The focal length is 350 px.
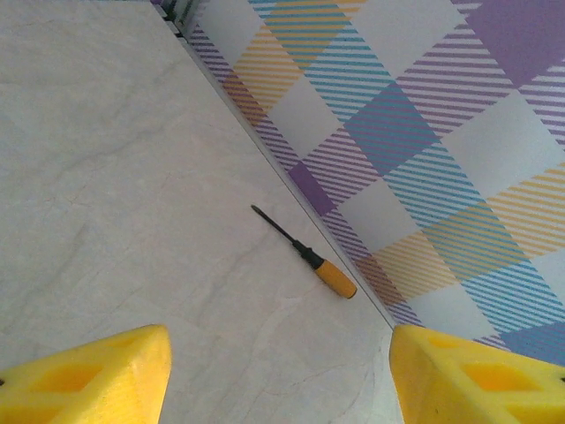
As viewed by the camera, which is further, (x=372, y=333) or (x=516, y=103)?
(x=372, y=333)

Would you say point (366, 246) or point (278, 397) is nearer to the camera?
point (278, 397)

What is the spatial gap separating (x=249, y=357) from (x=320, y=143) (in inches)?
11.87

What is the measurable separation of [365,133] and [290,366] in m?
0.294

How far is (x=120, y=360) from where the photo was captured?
2.74 inches

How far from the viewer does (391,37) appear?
0.386 m

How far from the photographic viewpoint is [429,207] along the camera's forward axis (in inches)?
17.41

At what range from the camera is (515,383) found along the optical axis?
0.066 meters

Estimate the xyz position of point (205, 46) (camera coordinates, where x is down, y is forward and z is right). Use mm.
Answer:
(-258, 533, -111)

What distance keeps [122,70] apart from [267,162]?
0.199m

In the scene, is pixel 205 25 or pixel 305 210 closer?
pixel 305 210

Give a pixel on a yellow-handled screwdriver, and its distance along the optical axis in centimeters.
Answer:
(322, 265), 40.9 centimeters

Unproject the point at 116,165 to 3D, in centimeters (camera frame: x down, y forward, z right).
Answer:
(-4.5, 33.0, -15.4)

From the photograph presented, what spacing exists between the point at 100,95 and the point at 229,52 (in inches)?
9.03

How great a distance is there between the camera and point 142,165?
34.6 centimetres

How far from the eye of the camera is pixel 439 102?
38.6cm

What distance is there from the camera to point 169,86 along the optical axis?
41.5 centimetres

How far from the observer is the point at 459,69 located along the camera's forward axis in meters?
0.363
